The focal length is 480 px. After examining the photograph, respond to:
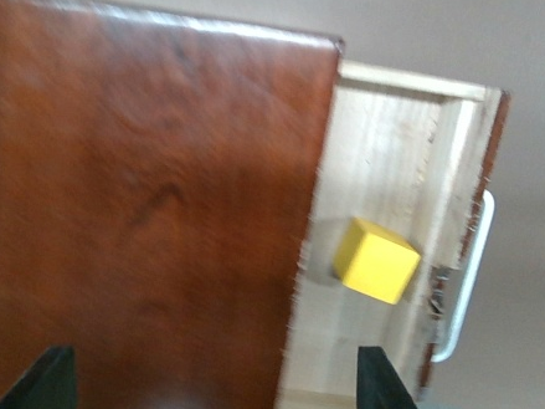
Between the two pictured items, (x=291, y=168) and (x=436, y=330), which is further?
(x=436, y=330)

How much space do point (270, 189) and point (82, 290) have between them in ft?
0.510

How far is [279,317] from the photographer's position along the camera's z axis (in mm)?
360

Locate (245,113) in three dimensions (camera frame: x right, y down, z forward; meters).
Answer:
(-0.019, -0.061, 0.320)

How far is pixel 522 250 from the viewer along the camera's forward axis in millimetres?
587

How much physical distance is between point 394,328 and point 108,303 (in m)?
0.257

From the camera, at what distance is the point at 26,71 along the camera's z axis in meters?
0.303

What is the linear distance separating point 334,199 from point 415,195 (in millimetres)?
74

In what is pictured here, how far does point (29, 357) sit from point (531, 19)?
1.895 feet

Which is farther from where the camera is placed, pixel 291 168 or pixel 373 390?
pixel 291 168

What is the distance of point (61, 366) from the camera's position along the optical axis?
0.460ft

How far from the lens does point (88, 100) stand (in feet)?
1.018

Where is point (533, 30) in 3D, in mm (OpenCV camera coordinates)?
(278, -186, 517)

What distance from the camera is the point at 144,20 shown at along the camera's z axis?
30.0 cm

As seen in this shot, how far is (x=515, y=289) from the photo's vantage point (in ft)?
1.972

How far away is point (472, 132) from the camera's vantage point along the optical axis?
14.88 inches

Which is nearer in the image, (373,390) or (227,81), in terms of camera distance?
(373,390)
